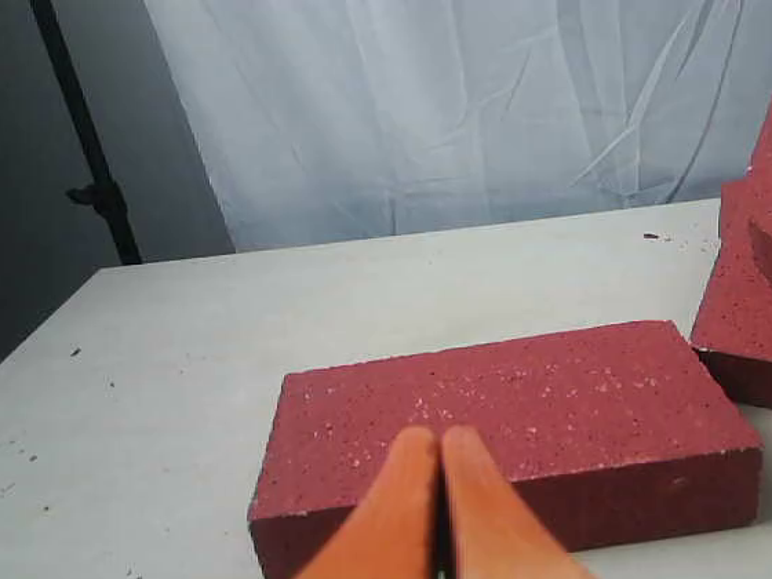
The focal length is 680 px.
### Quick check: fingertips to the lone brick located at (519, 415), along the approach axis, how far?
About 21 centimetres

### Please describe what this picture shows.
Orange gripper fingers are positioned in front of a red rectangular block on a pale tabletop, with more red blocks at the right and a light sheet hanging behind.

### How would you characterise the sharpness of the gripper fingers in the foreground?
The gripper fingers in the foreground appear somewhat blurred.

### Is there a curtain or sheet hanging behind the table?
Yes, there is.

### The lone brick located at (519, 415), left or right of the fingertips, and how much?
Right 4 centimetres

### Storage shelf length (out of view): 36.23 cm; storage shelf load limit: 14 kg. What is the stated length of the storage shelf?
36.23 cm

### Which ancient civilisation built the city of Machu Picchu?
The Inca civilisation

